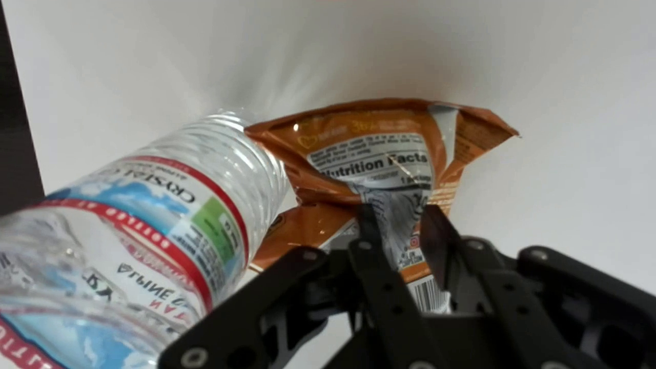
How far from the camera would you say pixel <300, 343> is? Roughly is fine. -> About 11 cm
Please tell me the depth of pixel <91, 133> as seen from the camera. Roughly is fine. -> About 23 cm
quick check: pixel <156, 71> or pixel <185, 333> closer to cam? -> Pixel <185, 333>
